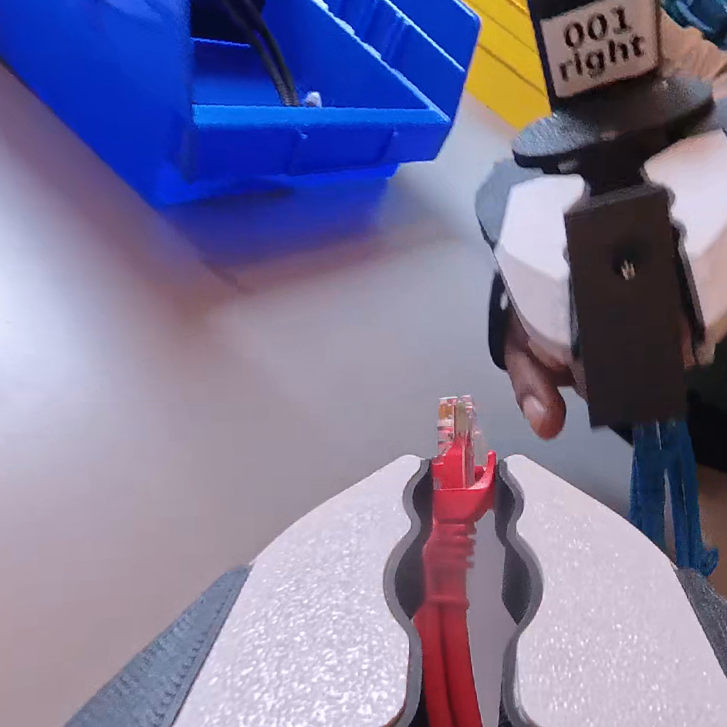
[INFO] pixel column 606, row 519 minus pixel column 285, row 692 depth (centimeters): 2.8
[INFO] the switch near column 631, row 313 camera distance (centimeters): 14.4
[INFO] pixel column 606, row 519–the switch near column 631, row 313 distance (centimeters): 6.3
[INFO] depth reading for pixel column 456, row 627 (centimeters): 12.0
[INFO] distance from camera to pixel column 377, row 505 (centimeters): 10.8
[INFO] Euclidean distance pixel column 341, row 209 to pixel column 674, row 647 (centimeters): 35.7
